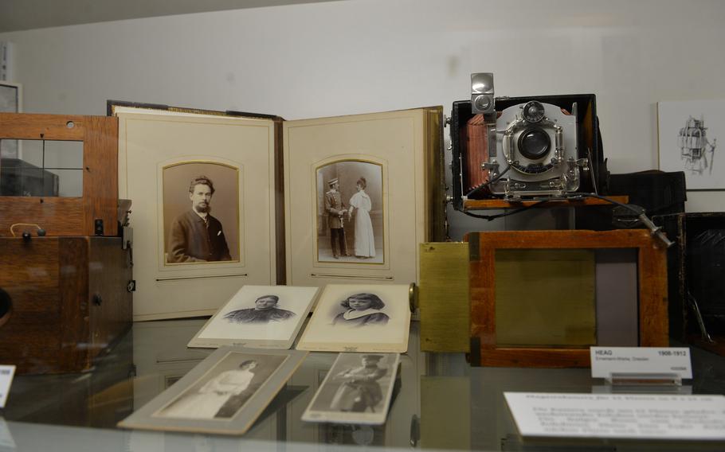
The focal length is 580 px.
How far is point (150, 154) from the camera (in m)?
0.754
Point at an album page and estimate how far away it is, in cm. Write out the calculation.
Pixel: (196, 208)
Edges: (194, 114), (199, 314)
Span in the image = sqrt((199 - 194)^2 + (314 - 114)^2) = 200 px
Physical span: about 26.9 cm
Distance from the camera = focal length * physical span / span in the image = 580 * 26.9 / 200 = 78.0 cm
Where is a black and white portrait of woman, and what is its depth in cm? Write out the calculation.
Pixel: (359, 319)
Edges: (305, 329), (409, 310)
Span in the image = sqrt((409 - 305)^2 + (329 - 310)^2) = 106 px
Physical span: about 11.9 cm
Distance from the camera = focal length * physical span / span in the image = 580 * 11.9 / 106 = 65.1 cm
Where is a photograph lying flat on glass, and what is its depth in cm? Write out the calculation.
Pixel: (220, 393)
Edges: (121, 426), (304, 355)
Span in the image = sqrt((304 - 121)^2 + (426 - 355)^2) = 196 px
Physical span: about 16.5 cm
Distance from the camera = focal length * physical span / span in the image = 580 * 16.5 / 196 = 48.8 cm
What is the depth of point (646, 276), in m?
0.548
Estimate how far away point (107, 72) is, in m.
0.916
